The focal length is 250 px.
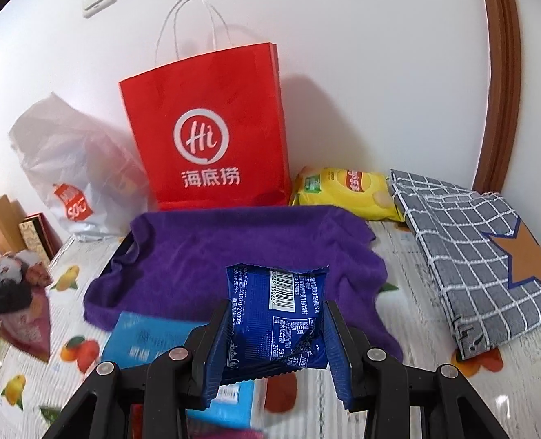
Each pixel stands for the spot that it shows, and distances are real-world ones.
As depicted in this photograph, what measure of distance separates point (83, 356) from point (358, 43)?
2.071 ft

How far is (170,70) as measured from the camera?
273mm

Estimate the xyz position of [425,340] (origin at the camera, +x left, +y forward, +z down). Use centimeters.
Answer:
(-16.5, 20.6, 12.5)

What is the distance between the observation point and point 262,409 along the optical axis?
177 millimetres

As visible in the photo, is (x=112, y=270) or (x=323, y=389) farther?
(x=112, y=270)

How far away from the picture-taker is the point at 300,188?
0.396m

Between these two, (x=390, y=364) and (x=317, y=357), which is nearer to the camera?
(x=390, y=364)

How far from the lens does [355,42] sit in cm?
33.7

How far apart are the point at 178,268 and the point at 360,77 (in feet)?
1.424

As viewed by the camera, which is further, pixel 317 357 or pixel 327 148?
pixel 327 148

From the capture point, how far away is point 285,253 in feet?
1.103

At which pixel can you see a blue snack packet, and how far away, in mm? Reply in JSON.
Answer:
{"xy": [276, 308], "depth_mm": 107}

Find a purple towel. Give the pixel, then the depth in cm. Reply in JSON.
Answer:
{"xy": [240, 251], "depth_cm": 35.1}

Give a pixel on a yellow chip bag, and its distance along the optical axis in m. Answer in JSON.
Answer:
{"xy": [345, 190], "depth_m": 0.389}

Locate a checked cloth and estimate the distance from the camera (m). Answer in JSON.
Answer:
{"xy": [471, 241], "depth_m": 0.292}

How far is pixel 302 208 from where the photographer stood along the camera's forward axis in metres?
0.369

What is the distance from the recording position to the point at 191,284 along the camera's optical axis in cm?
31.0

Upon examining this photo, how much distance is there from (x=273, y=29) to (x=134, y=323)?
0.463 metres

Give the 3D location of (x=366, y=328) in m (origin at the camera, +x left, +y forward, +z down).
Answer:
(-0.088, 0.201, 0.098)

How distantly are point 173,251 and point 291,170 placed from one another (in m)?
0.263

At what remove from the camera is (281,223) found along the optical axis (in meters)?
0.376
